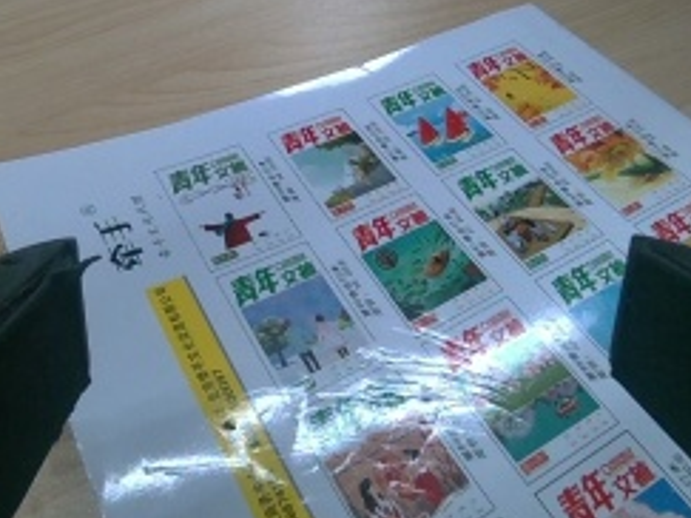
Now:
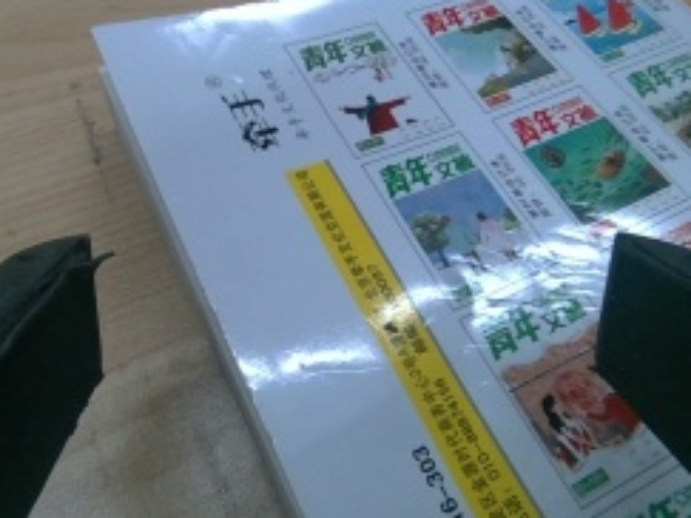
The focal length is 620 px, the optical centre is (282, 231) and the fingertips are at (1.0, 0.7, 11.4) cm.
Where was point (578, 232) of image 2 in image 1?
[404, 328]
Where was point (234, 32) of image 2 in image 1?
[112, 162]
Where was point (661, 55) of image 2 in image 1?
[488, 160]
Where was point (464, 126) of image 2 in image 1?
[311, 236]
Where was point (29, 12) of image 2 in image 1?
out of view
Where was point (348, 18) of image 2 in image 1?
[216, 142]
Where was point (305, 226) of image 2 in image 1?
[159, 338]
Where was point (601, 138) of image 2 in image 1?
[431, 239]
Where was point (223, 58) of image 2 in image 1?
[99, 187]
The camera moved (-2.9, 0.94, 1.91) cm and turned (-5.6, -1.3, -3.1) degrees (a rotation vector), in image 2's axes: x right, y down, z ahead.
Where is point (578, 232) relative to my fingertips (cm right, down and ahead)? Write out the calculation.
Match in image 1: (404, 328)
Lens distortion: small
Without the rotation = (404, 328) rotated by (5.6, 1.3, 3.1) degrees = (413, 274)
Disparity in x = 413 - 578 = -165 px
Pixels from centre = 413 - 282 = 131 px
Depth = (focal length × move right - pixels from centre × move ahead) / disparity = (620 × (-2.9) - 131 × 1.91) / (-165) = (-1798 - 250.21) / (-165) = -2048.21 / (-165) = 12.4 cm
Right of the camera = (x - centre x) × depth / focal length = (578 - 282) × 12.4 / 620 = 5.9 cm
Down from the camera = (y - centre y) × depth / focal length = (232 - 231) × 12.4 / 620 = 0.0 cm
Offset = (right, down, depth) - fingertips = (5.9, 0.0, 12.4) - (1.0, 0.7, 11.4) = (4.9, -0.7, 1.0) cm
Between the fingers? no
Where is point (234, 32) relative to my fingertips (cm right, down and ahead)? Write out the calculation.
Match in image 1: (112, 162)
Lens distortion: small
Without the rotation = (112, 162) rotated by (5.6, 1.3, 3.1) degrees = (130, 92)
Disparity in x = 130 - 234 = -104 px
Pixels from centre = 130 - 282 = -152 px
Depth = (focal length × move right - pixels from centre × move ahead) / disparity = (620 × (-2.9) - (-152) × 1.91) / (-104) = (-1798 - (-290.32)) / (-104) = -1507.68 / (-104) = 14.5 cm
Right of the camera = (x - centre x) × depth / focal length = (234 - 282) × 14.5 / 620 = -1.1 cm
Down from the camera = (y - centre y) × depth / focal length = (32 - 231) × 14.5 / 620 = -4.7 cm
Offset = (right, down, depth) - fingertips = (-1.1, -4.7, 14.5) - (1.0, 0.7, 11.4) = (-2.1, -5.4, 3.1) cm
Between the fingers? no
